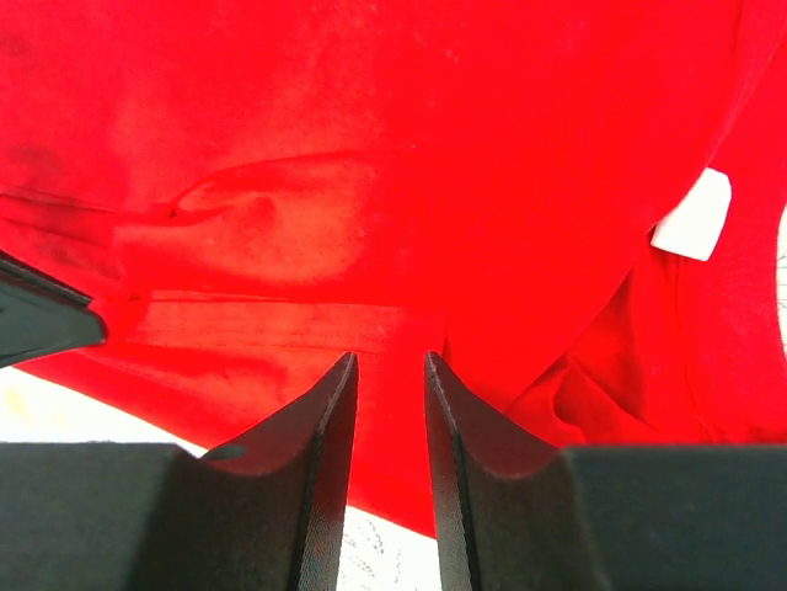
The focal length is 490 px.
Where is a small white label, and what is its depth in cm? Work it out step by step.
Position in the image: (690, 230)
Edge pixels: (679, 254), (710, 169)
Apparent size = √((710 - 679)² + (254 - 169)²) = 90 px
Physical size ≈ 2.6 cm
Depth = focal length × physical size / apparent size = 490 × 2.6 / 90 = 14.2 cm
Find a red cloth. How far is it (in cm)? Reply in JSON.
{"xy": [277, 187], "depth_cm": 19.2}
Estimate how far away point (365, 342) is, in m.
0.192
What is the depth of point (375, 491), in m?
0.212
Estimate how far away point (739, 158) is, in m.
0.139
